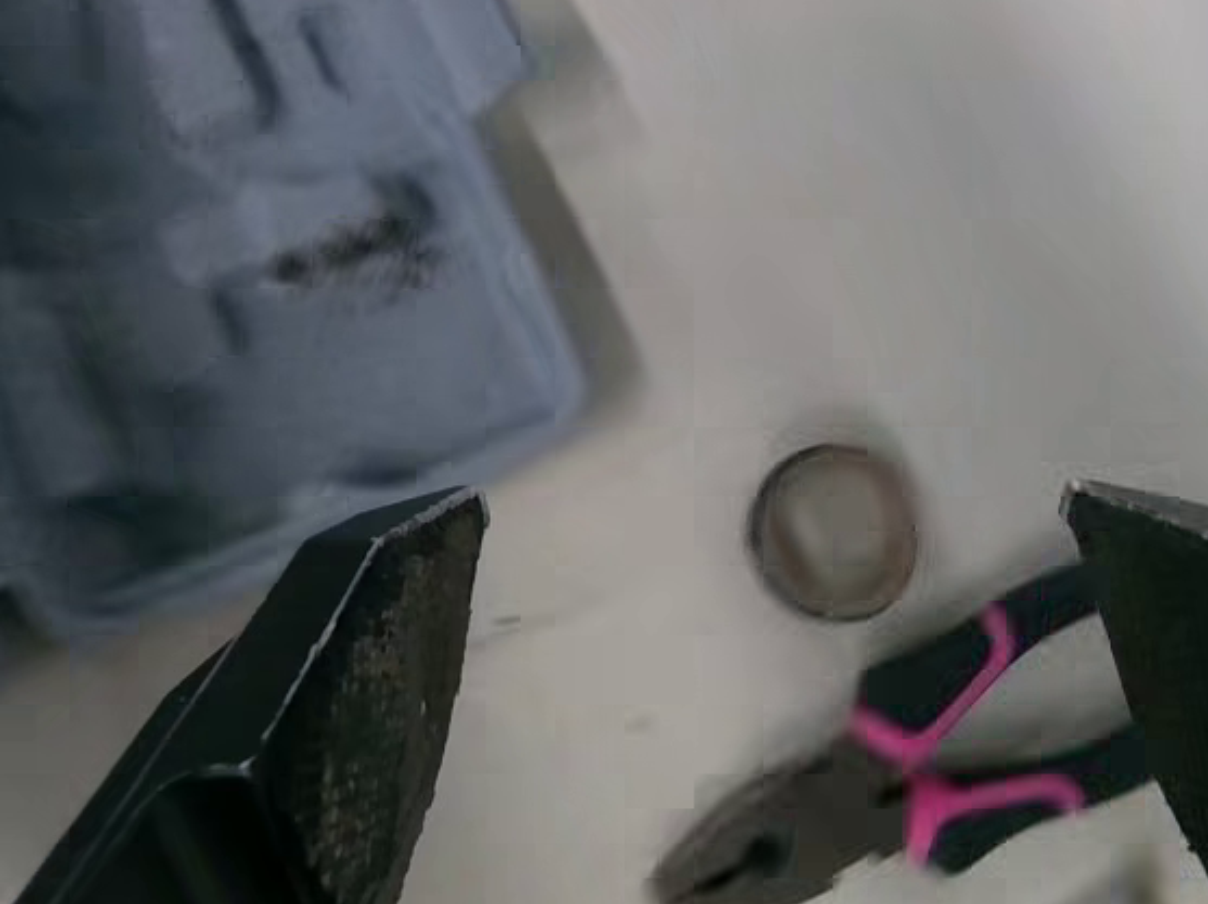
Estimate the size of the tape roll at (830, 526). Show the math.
True size ≈ 4.5 cm
Edges: (820, 445), (843, 624)
Size in pixels = √((843 − 820)² + (624 − 445)²) = 180 px
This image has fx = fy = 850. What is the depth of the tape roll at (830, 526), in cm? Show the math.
Distance = focal length × true size ÷ size in pixels = 850 × 4.5 ÷ 180 = 21.2 cm
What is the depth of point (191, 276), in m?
0.193
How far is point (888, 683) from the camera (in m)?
0.204
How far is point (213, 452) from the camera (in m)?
0.187
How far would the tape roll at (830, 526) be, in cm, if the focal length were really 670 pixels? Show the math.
Distance = focal length × true size ÷ size in pixels = 670 × 4.5 ÷ 180 = 16.8 cm
